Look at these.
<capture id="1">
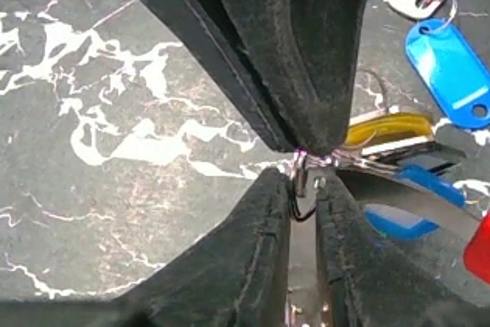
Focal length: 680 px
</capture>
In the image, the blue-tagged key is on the right.
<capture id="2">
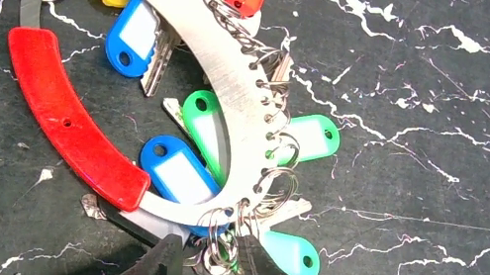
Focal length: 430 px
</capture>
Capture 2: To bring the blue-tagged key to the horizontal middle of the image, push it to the right.
